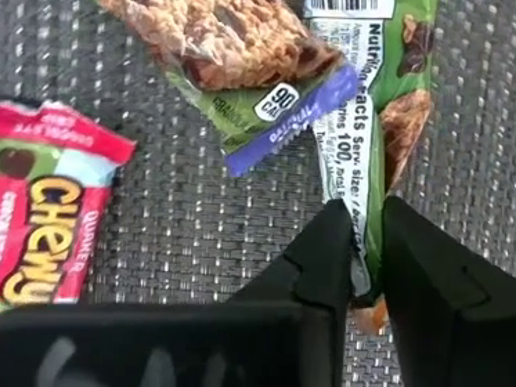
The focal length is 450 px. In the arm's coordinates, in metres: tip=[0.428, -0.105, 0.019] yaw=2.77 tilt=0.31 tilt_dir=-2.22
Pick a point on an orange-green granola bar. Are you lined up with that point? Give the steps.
Orange-green granola bar: pixel (375, 54)
Where the gripper would land: (353, 202)
Offset right in the picture ≈ 0.001 m
Offset up in the picture ≈ 0.040 m
Picture right, in the arm's axes = (cos(yaw), sin(yaw)) = (cos(2.77), sin(2.77)) = (-0.932, 0.363)
Picture up, in the arm's axes = (-sin(yaw), cos(yaw)) = (-0.363, -0.932)
Move = offset right × picture right + offset up × picture up = 0.001 × (-0.932, 0.363) + 0.040 × (-0.363, -0.932) = (-0.015, -0.037) m
New position = tip + move = (0.428, -0.105) + (-0.015, -0.037) = (0.413, -0.142) m
Distance to move = √((-0.015)² + (-0.037)²) = 0.040 m
Lined up (within 0.02 m)? 0.040 ≥ 0.02, so no
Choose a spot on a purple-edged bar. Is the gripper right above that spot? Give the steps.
Purple-edged bar: pixel (192, 21)
Where the gripper would land: (353, 202)
Offset right in the picture ≈ -0.041 m
Offset up in the picture ≈ 0.047 m
Picture right, in the arm's axes = (cos(yaw), sin(yaw)) = (cos(2.77), sin(2.77)) = (-0.932, 0.363)
Picture up, in the arm's axes = (-sin(yaw), cos(yaw)) = (-0.363, -0.932)
Move = offset right × picture right + offset up × picture up = -0.041 × (-0.932, 0.363) + 0.047 × (-0.363, -0.932) = (0.021, -0.059) m
New position = tip + move = (0.428, -0.105) + (0.021, -0.059) = (0.449, -0.164) m
Distance to move = √(0.021² + (-0.059)²) = 0.063 m
Lined up (within 0.02 m)? 0.063 ≥ 0.02, so no
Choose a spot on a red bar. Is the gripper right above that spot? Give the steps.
Red bar: pixel (0, 221)
Where the gripper would land: (353, 202)
Offset right in the picture ≈ -0.088 m
Offset up in the picture ≈ 0.000 m
Picture right, in the arm's axes = (cos(yaw), sin(yaw)) = (cos(2.77), sin(2.77)) = (-0.932, 0.363)
Picture up, in the arm's axes = (-sin(yaw), cos(yaw)) = (-0.363, -0.932)
Move = offset right × picture right + offset up × picture up = -0.088 × (-0.932, 0.363) + 0.000 × (-0.363, -0.932) = (0.082, -0.032) m
New position = tip + move = (0.428, -0.105) + (0.082, -0.032) = (0.510, -0.137) m
Distance to move = √(0.082² + (-0.032)²) = 0.088 m
Lined up (within 0.02 m)? 0.088 ≥ 0.02, so no
